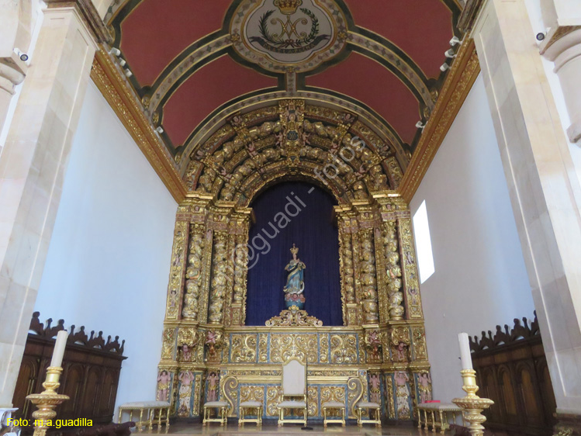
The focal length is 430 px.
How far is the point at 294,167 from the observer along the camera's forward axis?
39.4ft

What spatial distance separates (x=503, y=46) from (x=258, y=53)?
6.24 meters

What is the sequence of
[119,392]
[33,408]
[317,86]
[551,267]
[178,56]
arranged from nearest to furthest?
[551,267] < [33,408] < [119,392] < [178,56] < [317,86]

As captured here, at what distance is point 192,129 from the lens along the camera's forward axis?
33.7 ft

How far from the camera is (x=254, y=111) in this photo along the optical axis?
36.8ft

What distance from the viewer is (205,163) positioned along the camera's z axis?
11.0 meters

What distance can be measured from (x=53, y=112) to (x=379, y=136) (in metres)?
8.09

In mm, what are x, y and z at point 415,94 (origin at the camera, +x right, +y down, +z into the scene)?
(2546, -2523, 8721)

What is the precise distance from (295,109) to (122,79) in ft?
16.3

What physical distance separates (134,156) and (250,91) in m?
3.76

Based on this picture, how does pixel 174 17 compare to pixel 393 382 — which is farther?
pixel 393 382

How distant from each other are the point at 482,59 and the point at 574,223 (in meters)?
2.29

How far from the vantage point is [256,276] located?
11632mm

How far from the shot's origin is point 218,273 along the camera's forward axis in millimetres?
10569

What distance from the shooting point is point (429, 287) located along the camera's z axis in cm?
874

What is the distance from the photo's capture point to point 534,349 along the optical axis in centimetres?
463

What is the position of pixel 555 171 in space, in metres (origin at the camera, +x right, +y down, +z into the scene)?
(2.29, -0.41, 3.70)

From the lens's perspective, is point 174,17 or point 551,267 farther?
point 174,17

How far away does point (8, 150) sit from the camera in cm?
409

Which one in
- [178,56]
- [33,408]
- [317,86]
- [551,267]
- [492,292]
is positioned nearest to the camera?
[551,267]

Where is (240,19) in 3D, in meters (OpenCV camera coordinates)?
(-1.02, -4.00, 8.63)

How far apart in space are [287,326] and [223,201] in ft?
11.7

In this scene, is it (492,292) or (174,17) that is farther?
(174,17)
